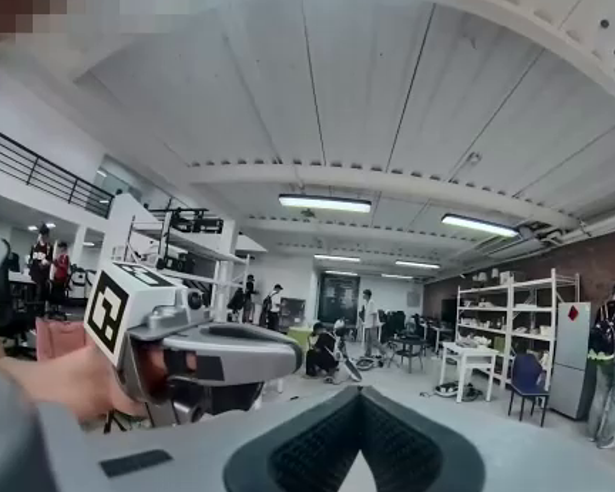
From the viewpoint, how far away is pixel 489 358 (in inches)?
90.79

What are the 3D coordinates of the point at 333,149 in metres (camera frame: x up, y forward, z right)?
(1.069, 2.317, 0.256)

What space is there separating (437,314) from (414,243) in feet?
7.383

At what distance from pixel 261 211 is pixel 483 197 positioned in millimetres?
3871

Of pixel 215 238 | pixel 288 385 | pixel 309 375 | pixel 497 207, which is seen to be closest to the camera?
pixel 497 207

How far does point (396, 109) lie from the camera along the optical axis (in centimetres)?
161.0

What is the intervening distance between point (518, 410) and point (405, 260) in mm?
4002

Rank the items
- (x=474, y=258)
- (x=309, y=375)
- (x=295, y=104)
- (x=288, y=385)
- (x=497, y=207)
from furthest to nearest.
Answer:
1. (x=474, y=258)
2. (x=309, y=375)
3. (x=288, y=385)
4. (x=497, y=207)
5. (x=295, y=104)

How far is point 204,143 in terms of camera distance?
2.507 m

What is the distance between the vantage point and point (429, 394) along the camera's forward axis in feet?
7.865

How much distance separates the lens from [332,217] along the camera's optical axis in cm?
420.8

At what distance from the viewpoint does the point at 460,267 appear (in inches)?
183.61

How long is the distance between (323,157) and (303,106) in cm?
75.5

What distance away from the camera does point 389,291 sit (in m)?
5.396

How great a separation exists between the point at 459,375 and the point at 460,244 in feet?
9.164

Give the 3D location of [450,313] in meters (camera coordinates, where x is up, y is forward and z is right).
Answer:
(-1.668, 4.529, 3.652)

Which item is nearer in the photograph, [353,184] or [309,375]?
[353,184]

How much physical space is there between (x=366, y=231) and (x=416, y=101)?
3067 mm

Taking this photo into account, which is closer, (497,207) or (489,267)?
(497,207)

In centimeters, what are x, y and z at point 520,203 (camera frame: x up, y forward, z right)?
(72.3, 203.8, 279.4)

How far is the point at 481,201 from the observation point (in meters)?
2.165

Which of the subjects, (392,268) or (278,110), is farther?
(392,268)

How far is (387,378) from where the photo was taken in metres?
3.174
